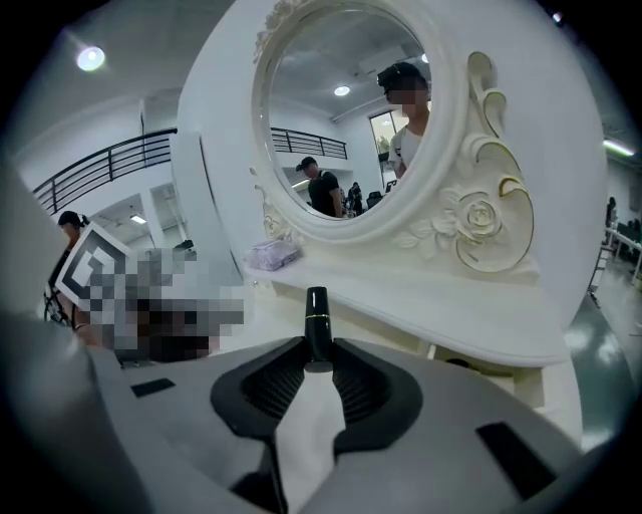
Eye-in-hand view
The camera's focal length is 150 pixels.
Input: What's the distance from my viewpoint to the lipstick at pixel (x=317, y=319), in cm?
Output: 11.5 cm
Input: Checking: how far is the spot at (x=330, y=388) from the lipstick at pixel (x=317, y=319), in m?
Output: 0.144 m
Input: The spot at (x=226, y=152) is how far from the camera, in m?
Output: 0.582 m
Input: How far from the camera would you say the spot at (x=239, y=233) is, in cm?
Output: 85.3 cm
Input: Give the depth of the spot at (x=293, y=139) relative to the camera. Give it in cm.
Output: 365.1 cm
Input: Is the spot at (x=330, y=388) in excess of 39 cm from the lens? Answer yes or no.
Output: no
